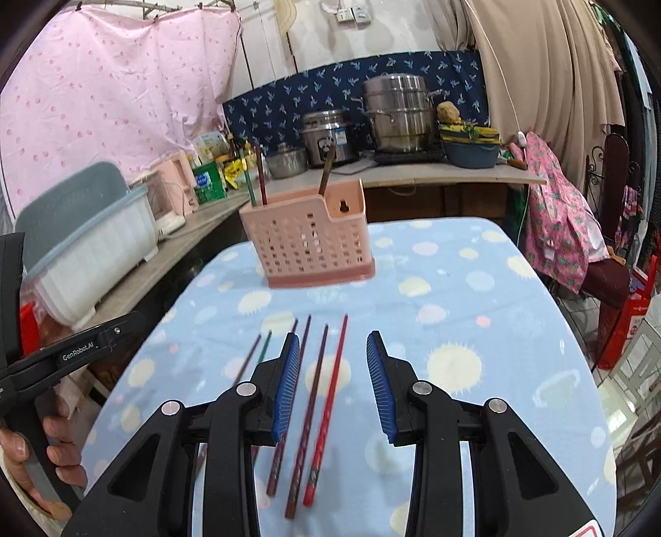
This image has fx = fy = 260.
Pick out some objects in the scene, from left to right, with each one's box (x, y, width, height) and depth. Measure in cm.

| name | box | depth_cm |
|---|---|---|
| pink plastic utensil holder | [240, 179, 135, 109] | 37.4 |
| small metal pot | [266, 143, 42, 36] | 101.7 |
| red chopstick | [266, 315, 45, 182] | 17.1 |
| red chopstick | [285, 324, 43, 195] | 16.1 |
| small metal pot | [302, 109, 56, 58] | 95.1 |
| red chopstick | [303, 315, 45, 192] | 20.1 |
| dark brown chopstick | [319, 142, 18, 54] | 30.0 |
| blue plastic basin | [443, 142, 57, 27] | 72.3 |

